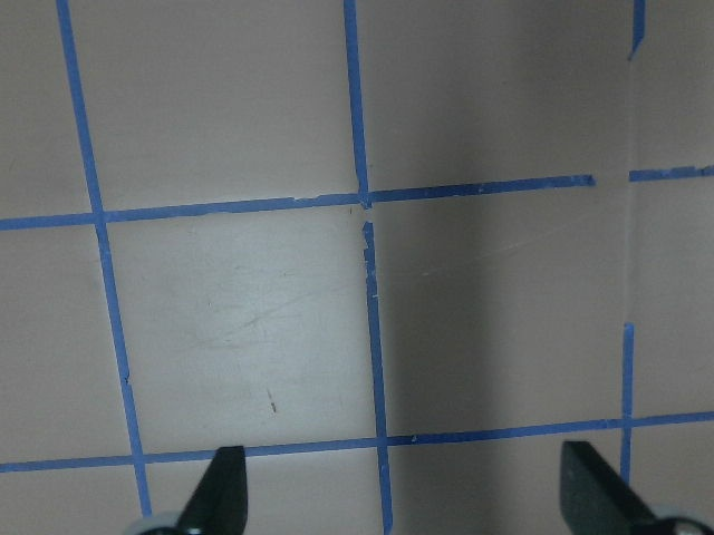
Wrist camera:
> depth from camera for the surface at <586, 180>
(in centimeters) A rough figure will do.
46 cm
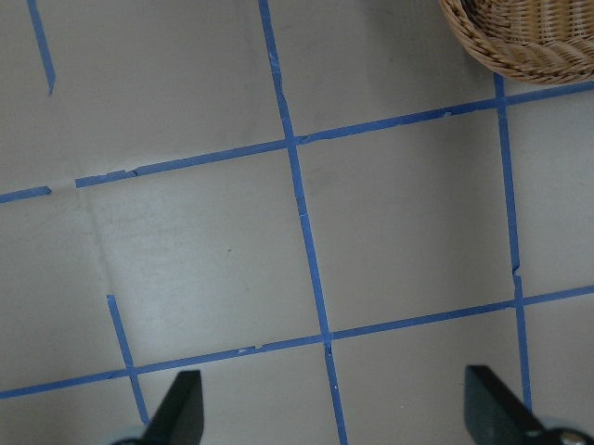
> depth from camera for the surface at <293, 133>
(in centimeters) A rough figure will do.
48 cm
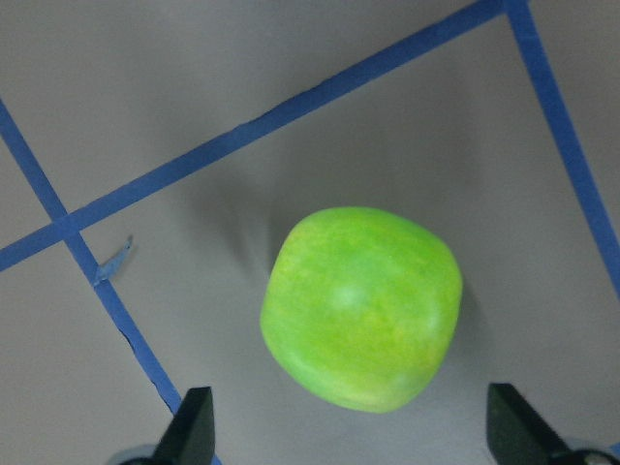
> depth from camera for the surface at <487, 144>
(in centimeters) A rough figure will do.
21 cm
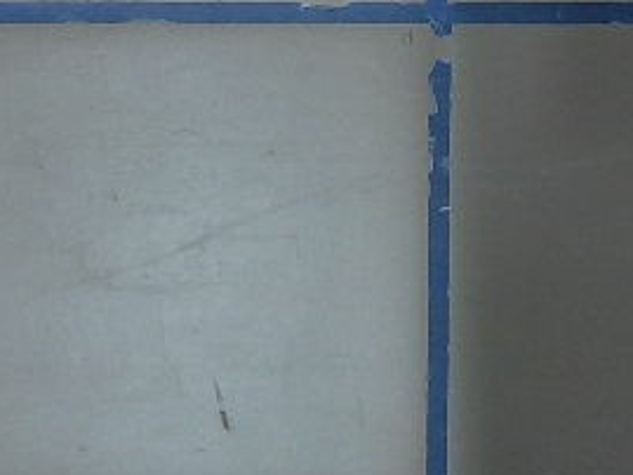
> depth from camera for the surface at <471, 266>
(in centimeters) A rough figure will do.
51 cm
